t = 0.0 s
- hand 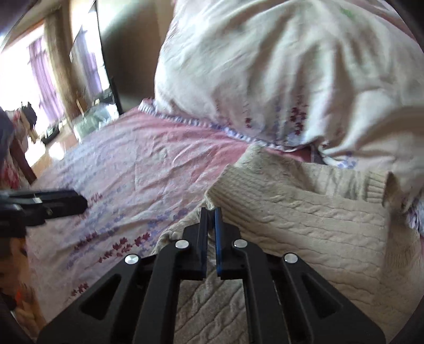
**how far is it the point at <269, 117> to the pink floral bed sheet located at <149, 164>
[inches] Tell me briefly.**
Roughly 7 in in a straight line.

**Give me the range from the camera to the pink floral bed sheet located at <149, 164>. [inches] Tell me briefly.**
Around 9 in.

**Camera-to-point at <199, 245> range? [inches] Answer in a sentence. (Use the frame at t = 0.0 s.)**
Its depth is about 3 in.

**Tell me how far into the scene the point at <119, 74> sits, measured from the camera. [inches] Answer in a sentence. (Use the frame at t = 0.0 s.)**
The point at <119, 74> sits about 22 in away.

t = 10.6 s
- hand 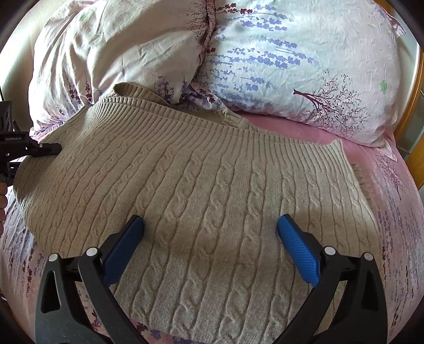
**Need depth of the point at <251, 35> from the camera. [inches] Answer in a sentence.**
It's 6 in away.

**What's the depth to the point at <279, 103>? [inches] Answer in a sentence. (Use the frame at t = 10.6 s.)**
That's 8 in.

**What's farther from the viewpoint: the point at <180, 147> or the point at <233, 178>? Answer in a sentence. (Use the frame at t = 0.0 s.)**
That's the point at <180, 147>.

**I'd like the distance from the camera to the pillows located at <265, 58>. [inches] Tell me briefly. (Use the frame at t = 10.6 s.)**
Roughly 7 in from the viewpoint.

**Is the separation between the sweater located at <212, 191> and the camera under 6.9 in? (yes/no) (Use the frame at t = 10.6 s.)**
Yes

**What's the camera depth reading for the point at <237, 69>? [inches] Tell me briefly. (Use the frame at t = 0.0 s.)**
6 in from the camera.

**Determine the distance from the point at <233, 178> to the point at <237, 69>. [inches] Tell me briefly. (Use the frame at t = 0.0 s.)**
Roughly 5 in in a straight line.

